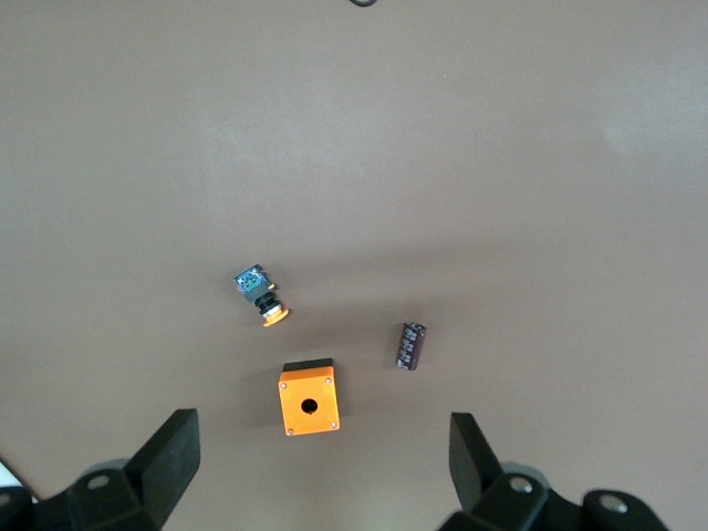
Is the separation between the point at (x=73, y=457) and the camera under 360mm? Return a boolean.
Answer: false
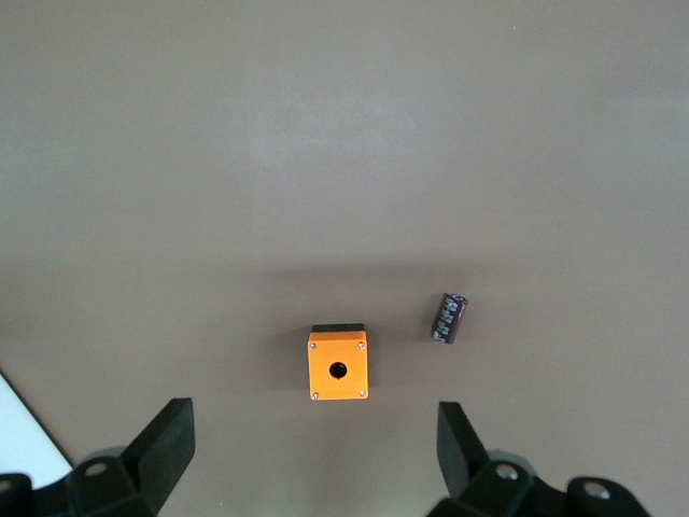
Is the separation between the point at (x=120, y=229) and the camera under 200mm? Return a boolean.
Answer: false
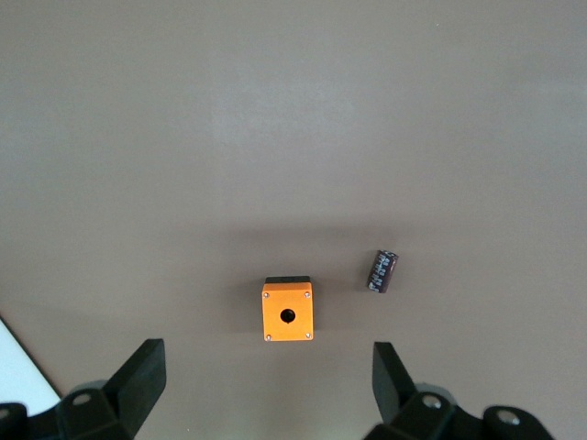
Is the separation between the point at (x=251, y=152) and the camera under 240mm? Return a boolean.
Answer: false
